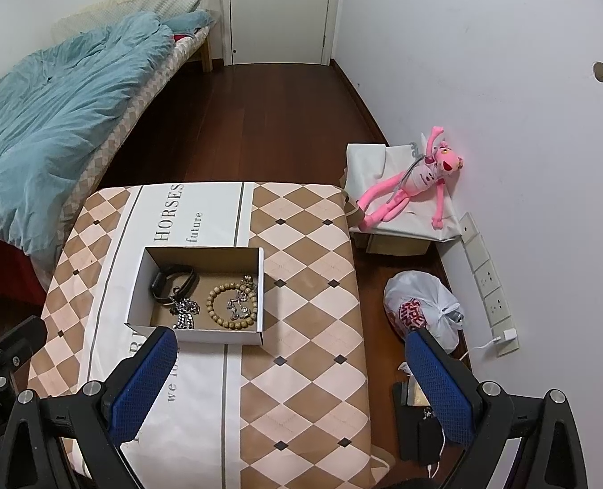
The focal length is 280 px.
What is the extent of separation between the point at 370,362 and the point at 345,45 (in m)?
2.112

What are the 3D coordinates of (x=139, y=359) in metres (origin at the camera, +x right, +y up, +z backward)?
(-0.056, -0.040, -0.078)

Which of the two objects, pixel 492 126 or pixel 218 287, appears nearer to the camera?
pixel 218 287

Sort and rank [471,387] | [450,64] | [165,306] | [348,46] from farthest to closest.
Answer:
[348,46] > [450,64] > [165,306] > [471,387]

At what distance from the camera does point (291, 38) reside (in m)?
1.849

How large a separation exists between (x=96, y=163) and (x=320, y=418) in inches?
31.26

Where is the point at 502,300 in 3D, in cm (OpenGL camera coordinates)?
(55.0, -14.8, -59.3)

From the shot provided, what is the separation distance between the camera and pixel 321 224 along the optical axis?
1.616 ft

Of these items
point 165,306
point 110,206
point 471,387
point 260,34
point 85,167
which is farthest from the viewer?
point 260,34

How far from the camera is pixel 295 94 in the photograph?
169.4 cm

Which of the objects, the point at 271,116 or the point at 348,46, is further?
the point at 348,46

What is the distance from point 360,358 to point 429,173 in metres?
0.681

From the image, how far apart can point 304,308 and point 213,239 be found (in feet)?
0.633

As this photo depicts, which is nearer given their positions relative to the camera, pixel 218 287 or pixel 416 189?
pixel 218 287

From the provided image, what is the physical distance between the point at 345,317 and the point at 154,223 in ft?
1.237

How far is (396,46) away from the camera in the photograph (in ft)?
3.279

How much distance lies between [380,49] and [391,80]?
0.799ft

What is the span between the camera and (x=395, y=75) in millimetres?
1073

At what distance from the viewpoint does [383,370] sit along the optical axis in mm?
761

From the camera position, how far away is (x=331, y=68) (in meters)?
2.086

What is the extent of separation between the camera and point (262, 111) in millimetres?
1527

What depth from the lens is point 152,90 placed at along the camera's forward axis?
2.872 ft

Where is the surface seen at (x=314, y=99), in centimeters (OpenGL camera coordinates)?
(9.2, 97.1, -166.7)
